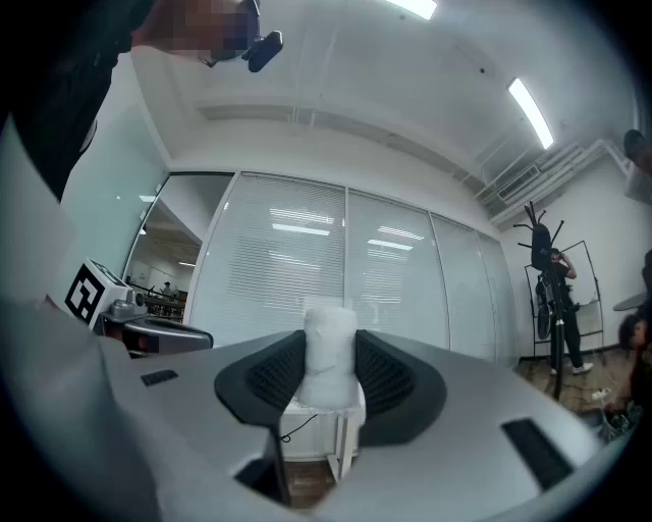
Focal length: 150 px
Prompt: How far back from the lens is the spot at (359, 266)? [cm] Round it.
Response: 121 cm

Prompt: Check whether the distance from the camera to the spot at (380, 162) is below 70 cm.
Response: nope

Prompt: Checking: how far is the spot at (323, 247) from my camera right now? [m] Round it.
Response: 1.21 m

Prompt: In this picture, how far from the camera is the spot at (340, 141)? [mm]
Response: 1820 mm

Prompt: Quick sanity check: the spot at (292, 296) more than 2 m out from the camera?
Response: nope

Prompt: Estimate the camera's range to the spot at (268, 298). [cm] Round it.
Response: 97 cm

